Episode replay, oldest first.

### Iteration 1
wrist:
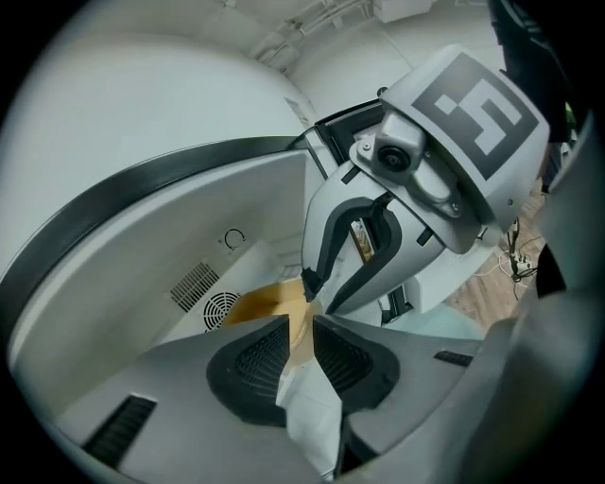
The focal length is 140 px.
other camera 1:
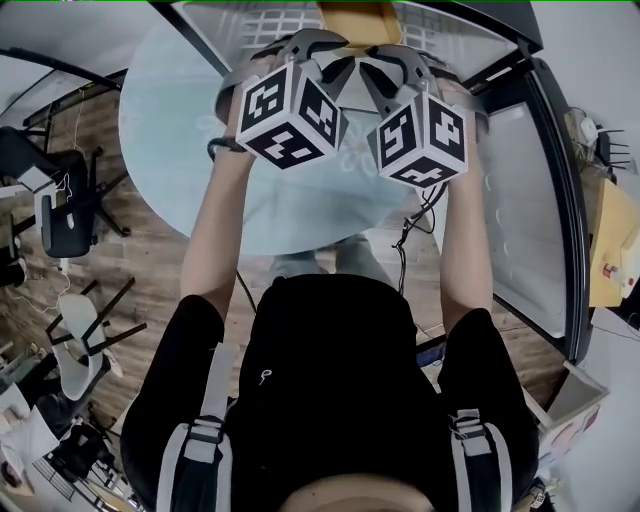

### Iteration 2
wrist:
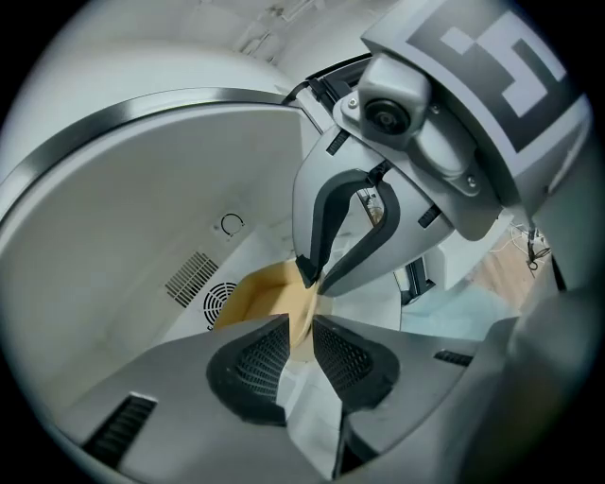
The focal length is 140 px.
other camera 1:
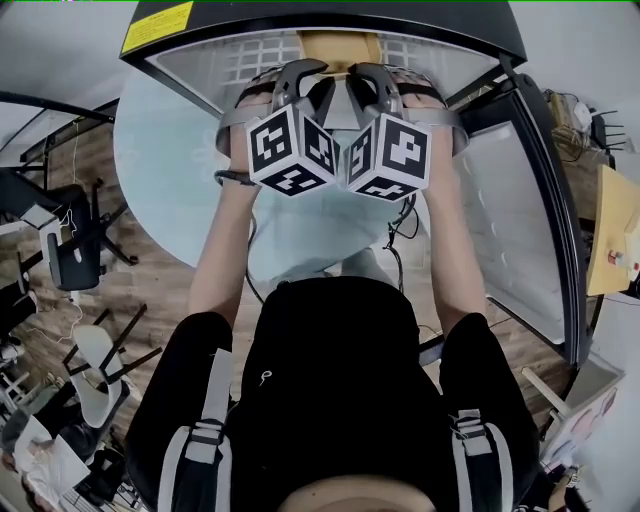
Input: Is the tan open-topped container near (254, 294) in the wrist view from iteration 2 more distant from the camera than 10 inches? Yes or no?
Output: No.
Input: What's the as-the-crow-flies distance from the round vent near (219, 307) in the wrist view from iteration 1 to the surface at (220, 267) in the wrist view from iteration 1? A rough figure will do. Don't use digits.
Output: Three inches.
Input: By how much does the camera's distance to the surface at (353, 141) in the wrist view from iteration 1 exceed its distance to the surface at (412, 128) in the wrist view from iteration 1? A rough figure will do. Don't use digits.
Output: Four inches.
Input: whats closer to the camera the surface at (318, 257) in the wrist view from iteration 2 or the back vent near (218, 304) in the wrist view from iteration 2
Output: The surface at (318, 257) in the wrist view from iteration 2.
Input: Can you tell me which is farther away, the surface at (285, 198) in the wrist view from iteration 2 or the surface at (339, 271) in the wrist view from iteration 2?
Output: The surface at (285, 198) in the wrist view from iteration 2.
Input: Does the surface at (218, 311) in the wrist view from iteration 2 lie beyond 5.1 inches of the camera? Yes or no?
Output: Yes.
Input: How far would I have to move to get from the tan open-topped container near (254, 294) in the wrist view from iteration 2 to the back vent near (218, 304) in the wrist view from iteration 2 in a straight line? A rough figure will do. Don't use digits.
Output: Three inches.
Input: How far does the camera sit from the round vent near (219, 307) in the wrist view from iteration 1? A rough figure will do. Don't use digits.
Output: Nine inches.
